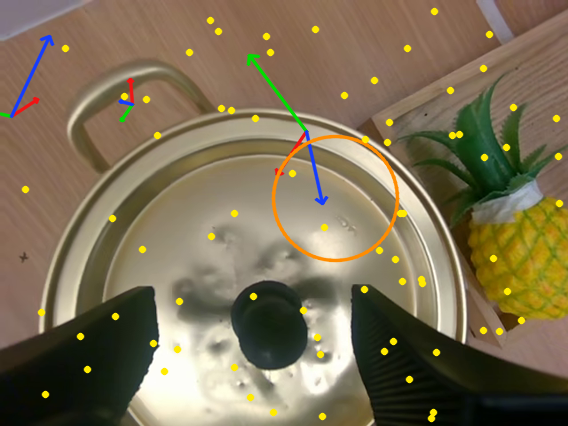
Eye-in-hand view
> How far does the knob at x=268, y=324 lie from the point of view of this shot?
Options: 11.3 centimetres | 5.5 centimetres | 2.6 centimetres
11.3 centimetres
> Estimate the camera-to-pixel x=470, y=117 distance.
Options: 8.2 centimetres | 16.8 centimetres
16.8 centimetres
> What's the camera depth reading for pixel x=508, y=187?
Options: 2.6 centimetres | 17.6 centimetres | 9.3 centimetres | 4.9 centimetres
17.6 centimetres
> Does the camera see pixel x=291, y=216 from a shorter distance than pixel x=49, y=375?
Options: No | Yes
No
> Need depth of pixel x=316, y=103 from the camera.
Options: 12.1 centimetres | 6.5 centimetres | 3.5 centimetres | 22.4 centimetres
22.4 centimetres
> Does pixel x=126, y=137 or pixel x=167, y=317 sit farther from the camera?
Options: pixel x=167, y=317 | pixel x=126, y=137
pixel x=126, y=137
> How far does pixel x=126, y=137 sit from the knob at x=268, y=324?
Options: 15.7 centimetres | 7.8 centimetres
15.7 centimetres
